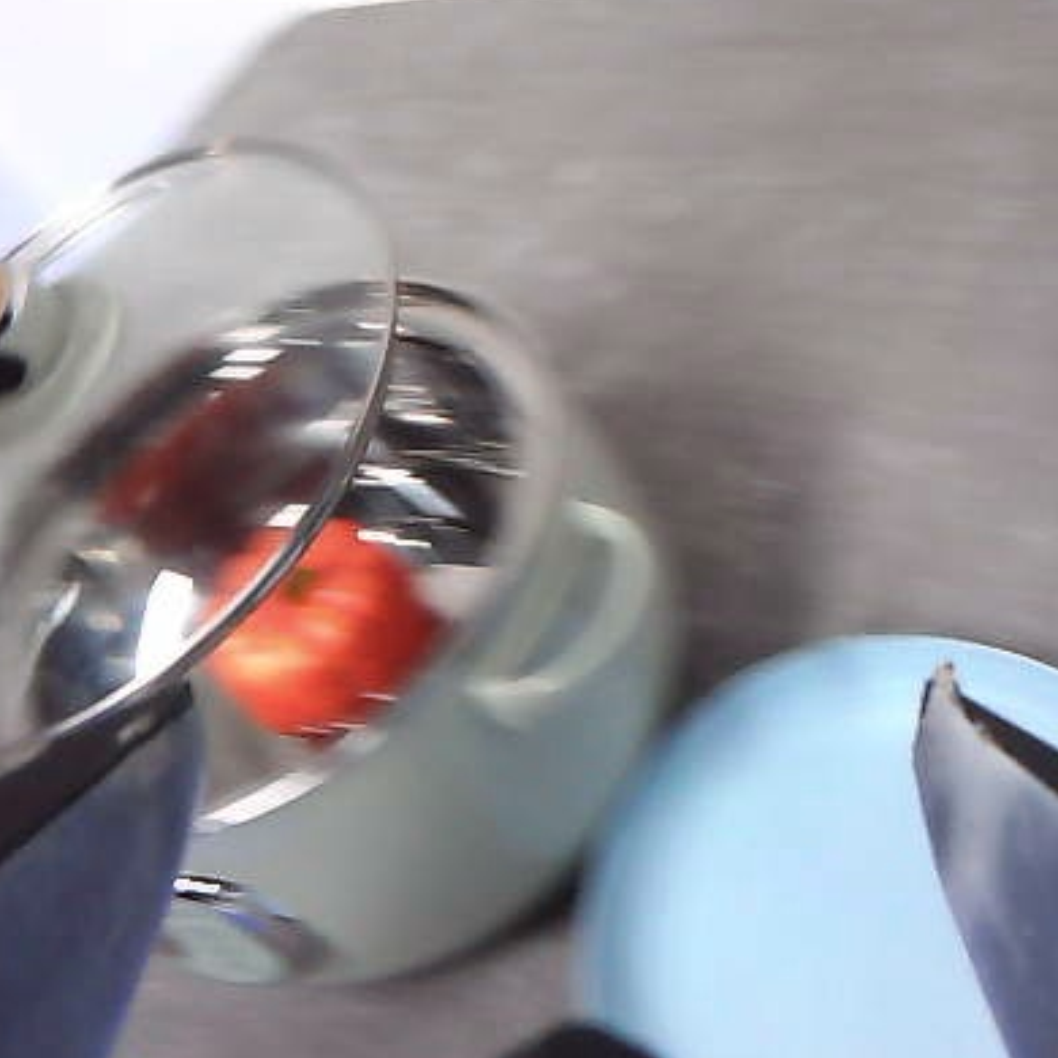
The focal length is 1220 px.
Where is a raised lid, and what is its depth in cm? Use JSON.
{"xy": [120, 443], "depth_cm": 46.1}
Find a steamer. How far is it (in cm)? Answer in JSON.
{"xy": [459, 769], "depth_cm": 37.0}
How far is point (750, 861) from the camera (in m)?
0.418
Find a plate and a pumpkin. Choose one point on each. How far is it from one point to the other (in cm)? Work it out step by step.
Plate: pixel (812, 912), depth: about 39.9 cm
Pumpkin: pixel (318, 628), depth: about 42.9 cm
Gap across the image: about 18.9 cm
Depth gap = 42.9 - 39.9 = 3.0 cm
Straight-line distance = sqrt(gap across the image^2 + depth gap^2) = sqrt(18.9^2 + 3.0^2) = 19.1 cm
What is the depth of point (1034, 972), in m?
0.104
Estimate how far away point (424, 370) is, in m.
0.493
